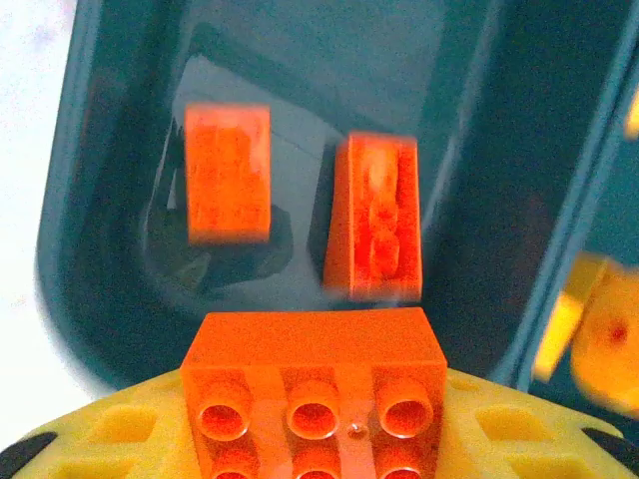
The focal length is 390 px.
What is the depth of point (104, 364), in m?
0.110
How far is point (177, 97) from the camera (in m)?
0.158
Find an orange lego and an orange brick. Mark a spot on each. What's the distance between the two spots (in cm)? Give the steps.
Orange lego: at (227, 137), depth ≈ 14.7 cm
Orange brick: at (373, 251), depth ≈ 16.1 cm
Offset across the image ≈ 7.2 cm
Depth offset = 16.1 − 14.7 = 1.4 cm
Total distance = √(offset across the image² + depth offset²) = √(7.2² + 1.4²) = 7.3 cm
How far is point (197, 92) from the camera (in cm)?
16.0
